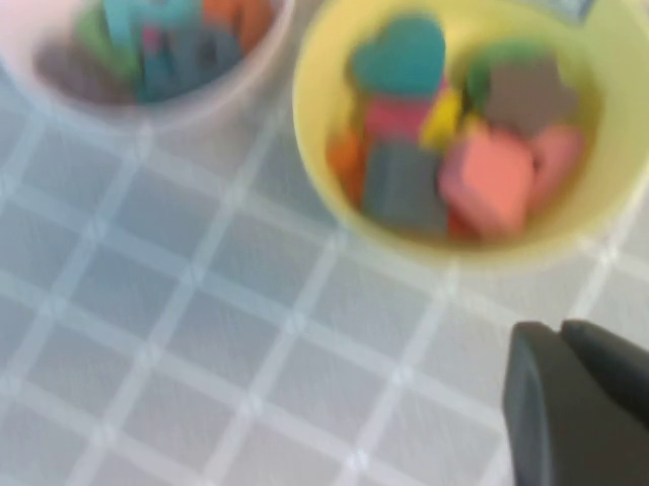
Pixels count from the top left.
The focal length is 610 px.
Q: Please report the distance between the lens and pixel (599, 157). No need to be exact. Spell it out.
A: two hundred thirteen millimetres
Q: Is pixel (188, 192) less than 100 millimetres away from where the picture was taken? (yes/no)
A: no
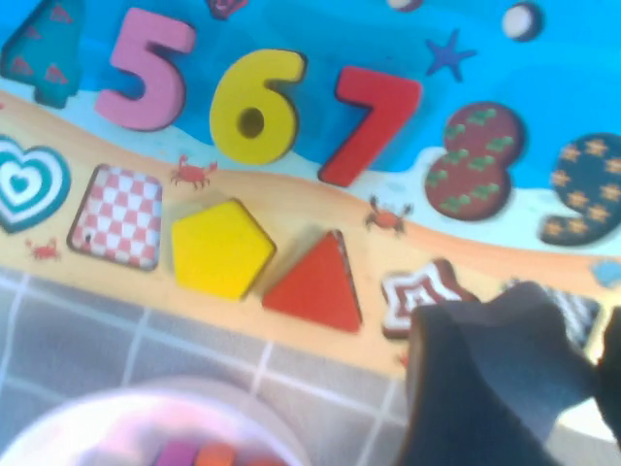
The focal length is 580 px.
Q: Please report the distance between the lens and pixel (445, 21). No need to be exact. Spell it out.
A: one hundred ninety-six millimetres
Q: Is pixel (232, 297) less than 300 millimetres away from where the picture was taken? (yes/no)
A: yes
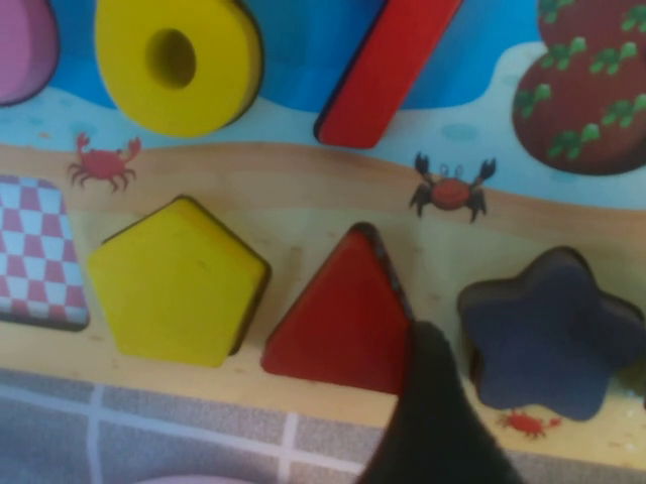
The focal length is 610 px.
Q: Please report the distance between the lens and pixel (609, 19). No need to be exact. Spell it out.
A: one hundred ten millimetres
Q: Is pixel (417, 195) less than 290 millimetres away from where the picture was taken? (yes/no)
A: yes
